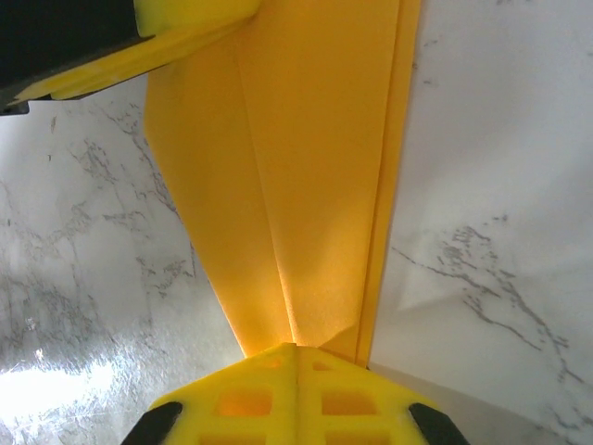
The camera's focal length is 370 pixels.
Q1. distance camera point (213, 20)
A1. 79 millimetres.

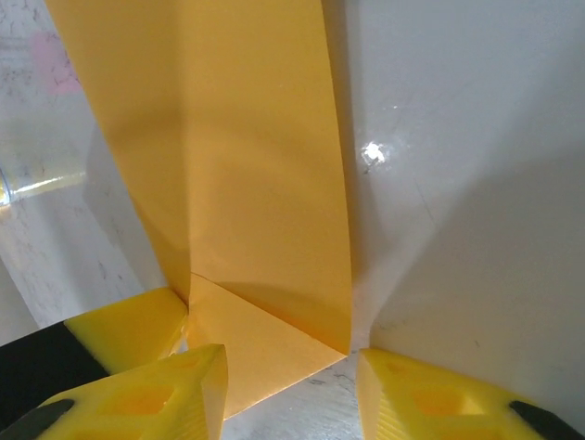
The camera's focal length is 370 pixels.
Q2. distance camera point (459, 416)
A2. 60 millimetres.

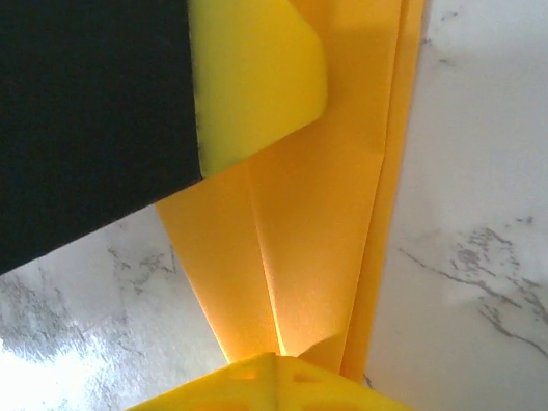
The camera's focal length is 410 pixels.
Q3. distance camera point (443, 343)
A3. 76 millimetres.

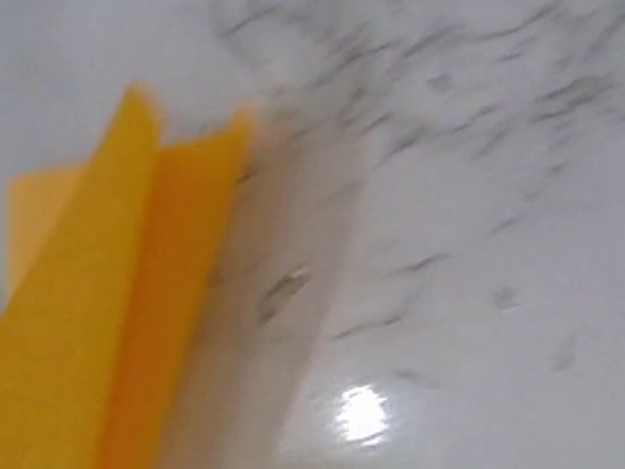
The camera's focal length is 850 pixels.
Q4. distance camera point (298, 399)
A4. 173 millimetres.

